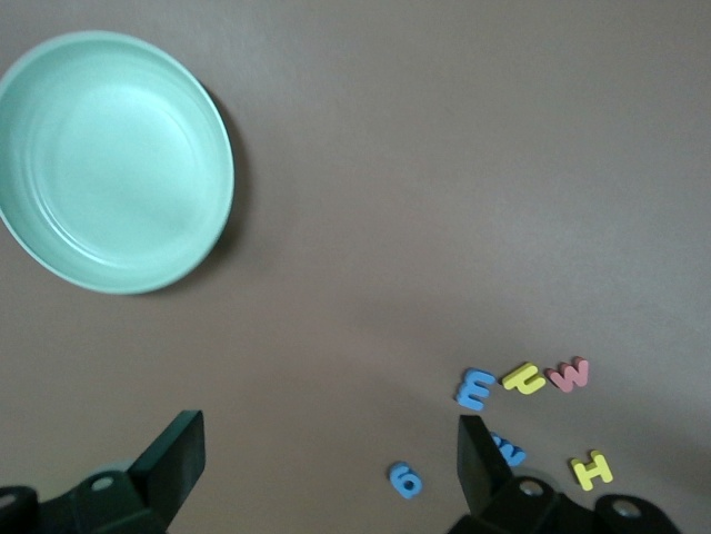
The camera sees the surface at column 338, row 117 at a depth of 35 cm.
From the look of it, the surface at column 433, row 129 is 36 cm from the camera.
From the look of it, the surface at column 70, row 462 is 41 cm from the camera.
The depth of the surface at column 380, row 259 is 38 cm.
The depth of the surface at column 571, row 88 is 35 cm.
The z-distance from the camera to the surface at column 390, row 178 is 36 cm.
Looking through the camera, the surface at column 431, row 314 is about 39 cm away.
